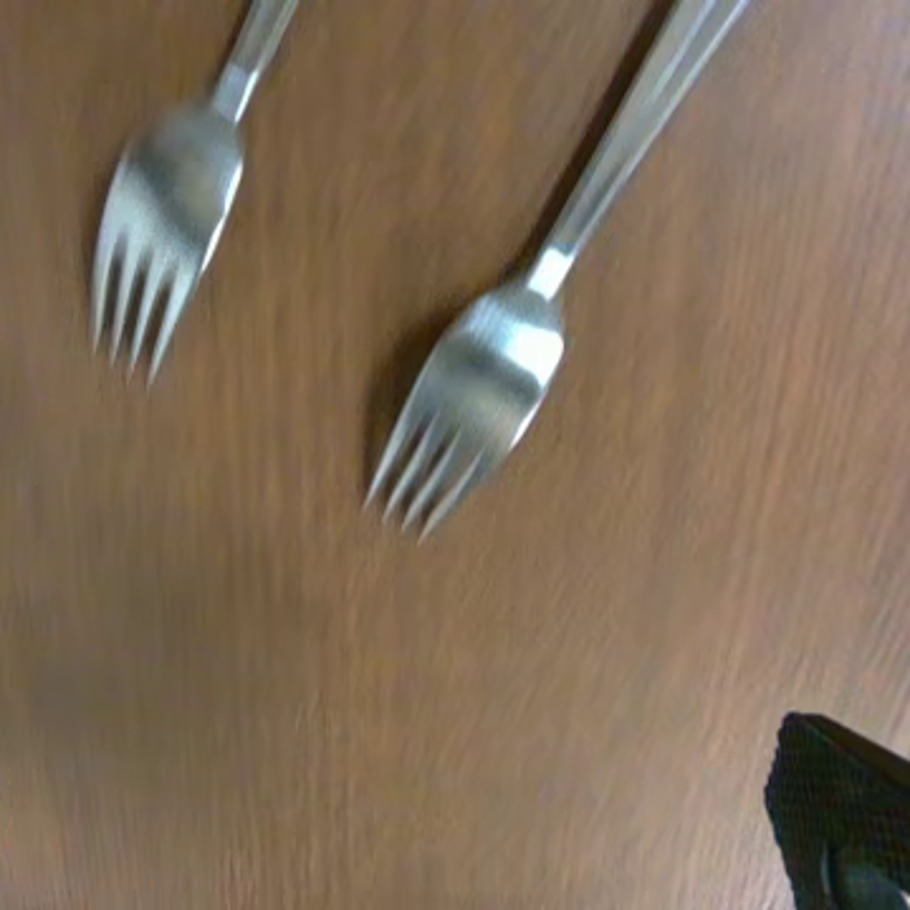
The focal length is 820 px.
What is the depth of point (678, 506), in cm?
19.9
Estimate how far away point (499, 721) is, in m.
0.229
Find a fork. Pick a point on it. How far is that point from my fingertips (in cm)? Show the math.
Where the fingertips would meet: at (367, 753), depth ≈ 9.5 cm
Fork: at (178, 175), depth ≈ 18.1 cm
Forward = object depth − fingertip depth = 18.1 − 9.5 = 8.6 cm
Right of the fingertips ≈ -4.2 cm
Down from the fingertips ≈ -9.6 cm
Distance = √(forward² + right² + down²) = √(8.6² + (-4.2)² + (-9.6)²) = 13.6 cm
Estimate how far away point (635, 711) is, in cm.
22.0
